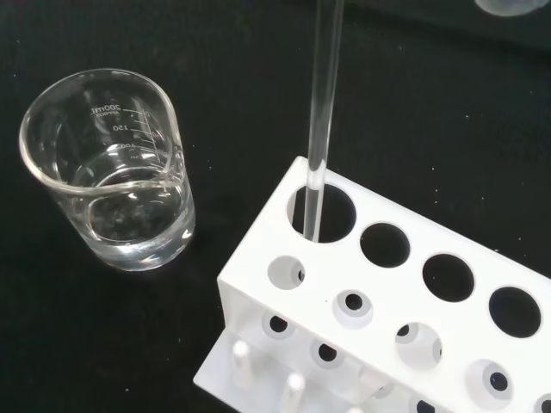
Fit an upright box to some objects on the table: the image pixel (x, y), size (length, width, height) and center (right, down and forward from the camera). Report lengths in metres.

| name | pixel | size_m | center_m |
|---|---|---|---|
| glass beaker | [105, 144] | [0.065, 0.065, 0.098] | [-0.079, -0.011, 0.277] |

